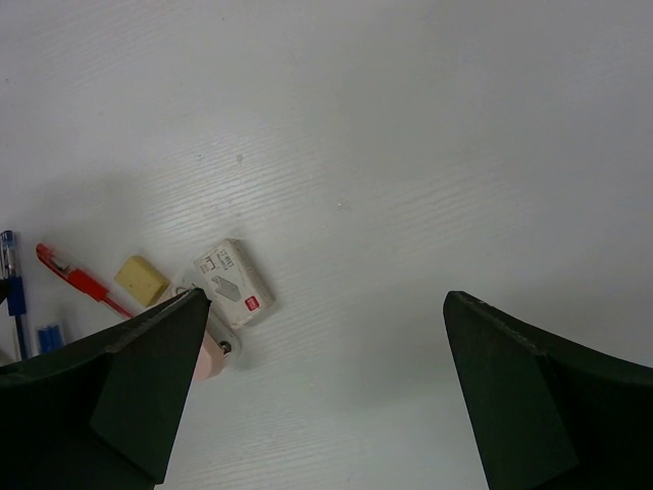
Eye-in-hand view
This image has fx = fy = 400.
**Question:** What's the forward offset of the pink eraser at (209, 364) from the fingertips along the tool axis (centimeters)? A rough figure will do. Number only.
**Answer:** 2

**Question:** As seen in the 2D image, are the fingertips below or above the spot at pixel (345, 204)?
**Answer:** below

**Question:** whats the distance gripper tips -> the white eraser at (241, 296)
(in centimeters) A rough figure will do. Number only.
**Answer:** 13

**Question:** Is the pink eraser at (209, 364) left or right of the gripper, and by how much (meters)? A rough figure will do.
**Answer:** left: 0.07

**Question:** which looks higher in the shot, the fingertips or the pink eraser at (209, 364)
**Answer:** the fingertips

